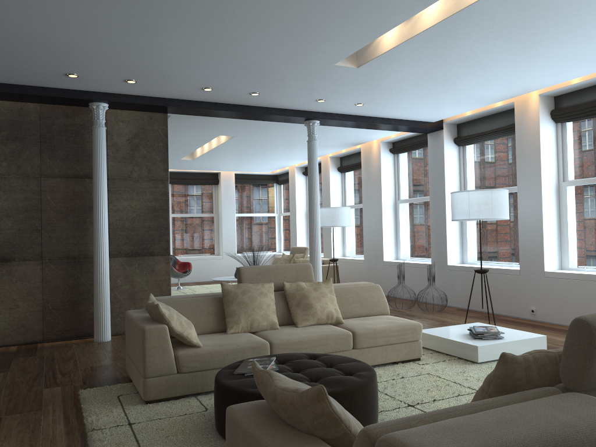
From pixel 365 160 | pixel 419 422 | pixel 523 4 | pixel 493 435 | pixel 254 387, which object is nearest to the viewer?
pixel 493 435

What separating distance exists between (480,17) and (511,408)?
3.62m

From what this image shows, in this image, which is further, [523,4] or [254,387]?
[523,4]

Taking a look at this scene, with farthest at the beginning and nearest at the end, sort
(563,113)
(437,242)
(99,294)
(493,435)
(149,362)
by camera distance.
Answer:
(437,242)
(563,113)
(99,294)
(149,362)
(493,435)

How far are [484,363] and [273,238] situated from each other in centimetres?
1085

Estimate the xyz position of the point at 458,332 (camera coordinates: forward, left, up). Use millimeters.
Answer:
(5349, -1668, -1125)

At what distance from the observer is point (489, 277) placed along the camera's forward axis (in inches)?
300

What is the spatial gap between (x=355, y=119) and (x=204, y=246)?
25.6 feet

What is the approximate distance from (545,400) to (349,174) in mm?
10338

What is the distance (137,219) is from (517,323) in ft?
16.9

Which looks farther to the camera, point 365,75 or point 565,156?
point 565,156

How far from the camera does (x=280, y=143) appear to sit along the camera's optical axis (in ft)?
32.7

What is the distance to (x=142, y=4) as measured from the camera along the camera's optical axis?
12.7 ft

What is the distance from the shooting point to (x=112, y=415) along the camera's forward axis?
3.58 metres

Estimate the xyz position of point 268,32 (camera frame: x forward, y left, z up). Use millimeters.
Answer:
(4473, 255, 1657)

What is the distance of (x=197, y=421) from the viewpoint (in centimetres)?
341

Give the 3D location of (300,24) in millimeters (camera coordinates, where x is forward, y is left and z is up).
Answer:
(4327, -17, 1666)

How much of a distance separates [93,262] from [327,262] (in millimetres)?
5456

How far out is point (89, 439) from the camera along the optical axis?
124 inches

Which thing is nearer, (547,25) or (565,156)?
(547,25)

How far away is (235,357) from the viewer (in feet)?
13.3

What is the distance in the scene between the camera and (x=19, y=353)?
5.69 meters

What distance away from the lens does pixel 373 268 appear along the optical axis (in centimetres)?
1034
